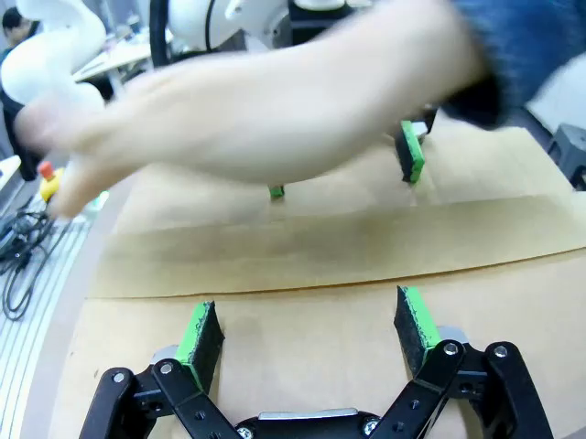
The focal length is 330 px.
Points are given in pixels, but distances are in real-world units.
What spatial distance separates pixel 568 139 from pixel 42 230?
190.4cm

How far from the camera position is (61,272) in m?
0.523

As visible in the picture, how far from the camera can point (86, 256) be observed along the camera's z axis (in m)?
0.349

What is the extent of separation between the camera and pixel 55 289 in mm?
496

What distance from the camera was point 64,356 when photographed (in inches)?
10.06

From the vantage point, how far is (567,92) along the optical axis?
4.765ft

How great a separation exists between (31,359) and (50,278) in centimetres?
16.9

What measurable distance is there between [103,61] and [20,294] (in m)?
1.424

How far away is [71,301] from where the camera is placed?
0.304 m

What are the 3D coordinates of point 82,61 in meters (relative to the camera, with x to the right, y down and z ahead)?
(-0.408, -0.320, 0.498)

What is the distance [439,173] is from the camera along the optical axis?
1.192 feet

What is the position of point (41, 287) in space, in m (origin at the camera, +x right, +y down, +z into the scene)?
(-0.481, 0.116, 0.502)

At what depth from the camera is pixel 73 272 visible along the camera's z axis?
13.17 inches

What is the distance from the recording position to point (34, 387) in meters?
0.229

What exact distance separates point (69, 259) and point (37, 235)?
5.51 inches

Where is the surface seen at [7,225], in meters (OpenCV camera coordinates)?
(-0.661, -0.004, 0.568)

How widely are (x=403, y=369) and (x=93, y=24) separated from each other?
76.1 cm
